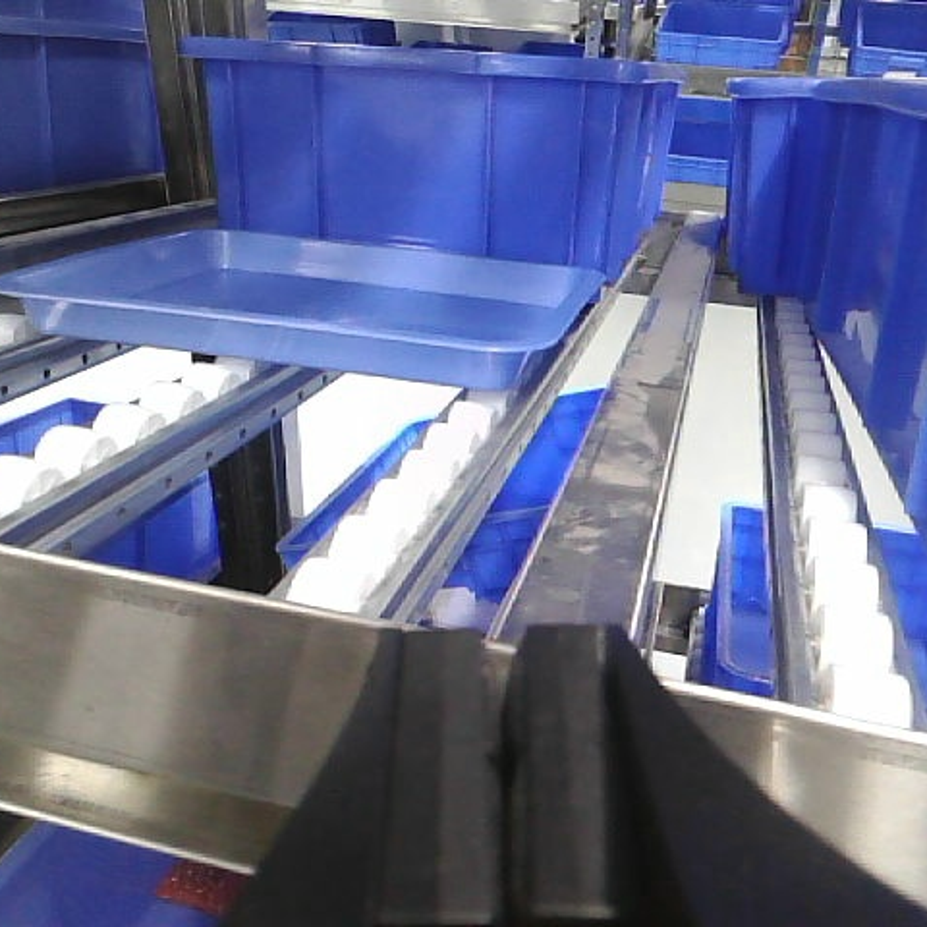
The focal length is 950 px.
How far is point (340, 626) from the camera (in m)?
0.26
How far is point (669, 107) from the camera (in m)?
0.86
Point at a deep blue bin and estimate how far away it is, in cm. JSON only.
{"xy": [439, 143], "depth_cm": 70.6}
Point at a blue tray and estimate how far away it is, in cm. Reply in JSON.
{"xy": [296, 298], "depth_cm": 67.5}
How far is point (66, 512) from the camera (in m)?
0.39
